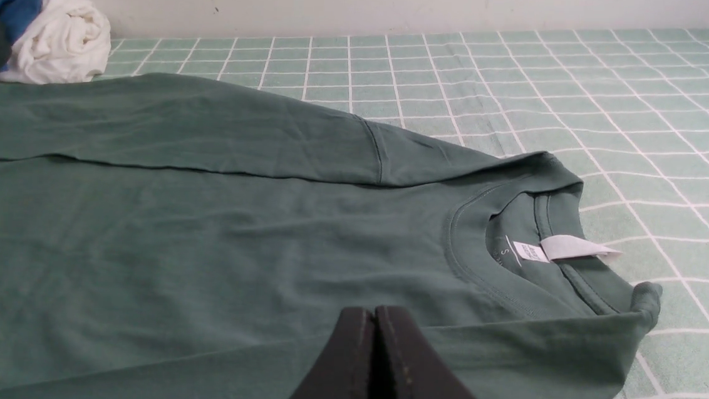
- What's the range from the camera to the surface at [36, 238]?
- approx. 15.2 in
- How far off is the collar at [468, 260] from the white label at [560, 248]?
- approx. 2.4 in
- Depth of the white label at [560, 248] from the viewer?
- approx. 14.4 in
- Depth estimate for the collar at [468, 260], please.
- approx. 14.1 in
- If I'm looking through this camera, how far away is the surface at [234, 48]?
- approx. 27.7 in
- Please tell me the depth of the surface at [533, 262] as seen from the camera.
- approx. 14.0 in
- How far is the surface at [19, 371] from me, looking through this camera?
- approx. 11.6 in
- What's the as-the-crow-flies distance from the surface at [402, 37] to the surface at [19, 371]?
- approx. 22.8 in
